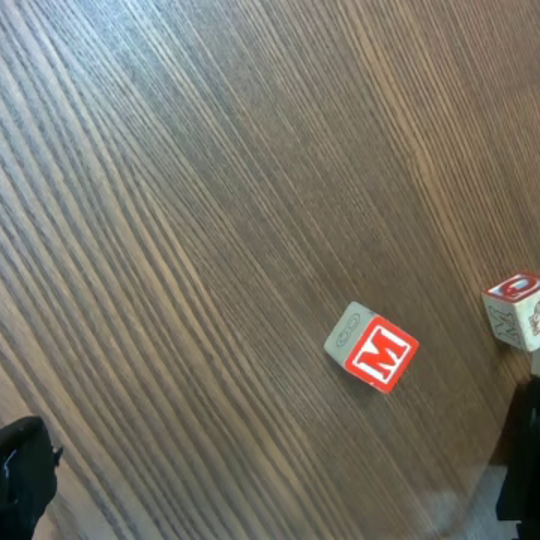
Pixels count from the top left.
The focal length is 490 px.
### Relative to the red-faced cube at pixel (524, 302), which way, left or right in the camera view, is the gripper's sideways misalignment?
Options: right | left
left

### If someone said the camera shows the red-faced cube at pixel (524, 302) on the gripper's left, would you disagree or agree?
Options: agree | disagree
disagree

